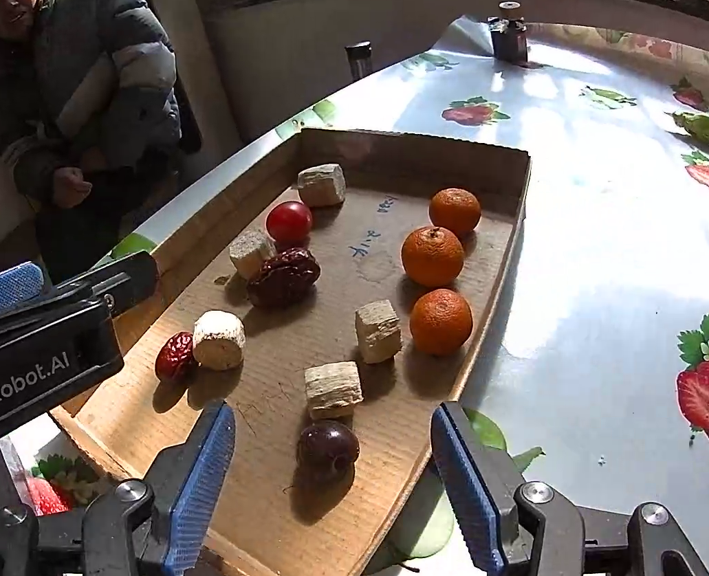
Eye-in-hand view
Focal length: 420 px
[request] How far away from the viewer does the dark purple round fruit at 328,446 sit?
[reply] About 0.160 m.
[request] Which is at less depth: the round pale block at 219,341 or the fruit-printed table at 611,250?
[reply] The round pale block.
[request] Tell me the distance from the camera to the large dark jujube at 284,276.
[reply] About 0.235 m.
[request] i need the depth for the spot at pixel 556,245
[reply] About 0.254 m.
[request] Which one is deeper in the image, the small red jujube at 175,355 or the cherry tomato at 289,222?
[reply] The cherry tomato.
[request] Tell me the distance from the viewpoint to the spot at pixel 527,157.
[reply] About 0.271 m.
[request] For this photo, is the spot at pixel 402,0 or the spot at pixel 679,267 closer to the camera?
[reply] The spot at pixel 679,267.
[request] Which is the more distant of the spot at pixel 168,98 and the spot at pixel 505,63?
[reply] The spot at pixel 168,98.
